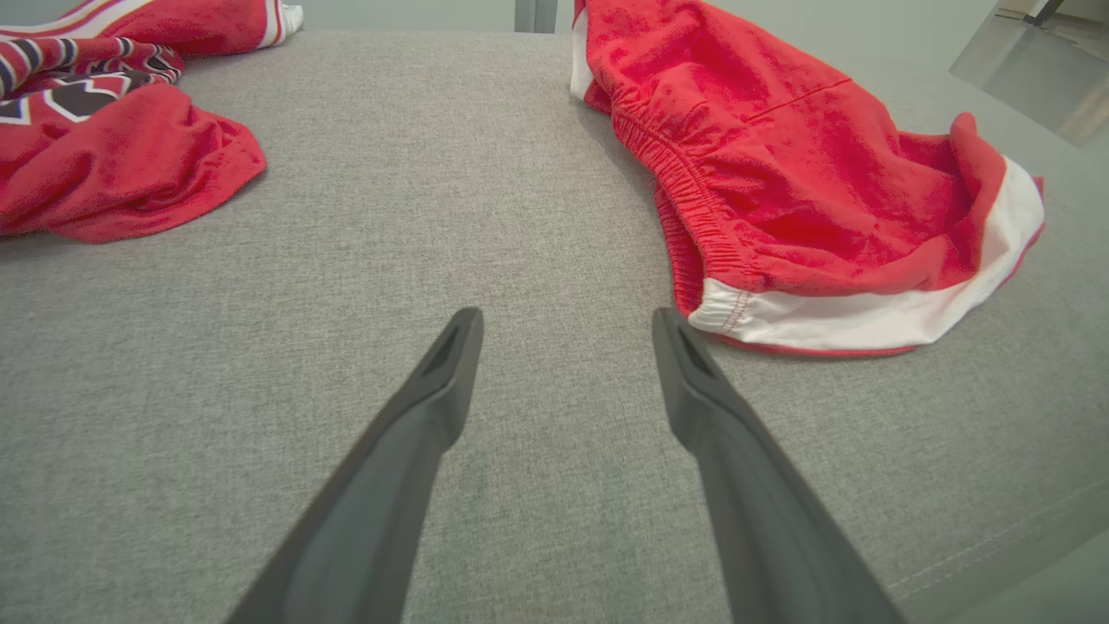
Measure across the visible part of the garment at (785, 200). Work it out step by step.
Actual size ≈ 20.7 cm
Edges: (613, 128), (995, 289)
Apparent size = sqrt((995 - 613)^2 + (289 - 128)^2) = 415 px
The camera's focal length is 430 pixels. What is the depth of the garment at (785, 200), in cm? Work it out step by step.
Distance = focal length * actual size / apparent size = 430 * 20.7 / 415 = 21.4 cm
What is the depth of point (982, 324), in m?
0.216
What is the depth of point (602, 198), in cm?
22.8
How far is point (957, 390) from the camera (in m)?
0.193
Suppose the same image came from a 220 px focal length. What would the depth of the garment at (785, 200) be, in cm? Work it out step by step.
Distance = focal length * actual size / apparent size = 220 * 20.7 / 415 = 11.0 cm
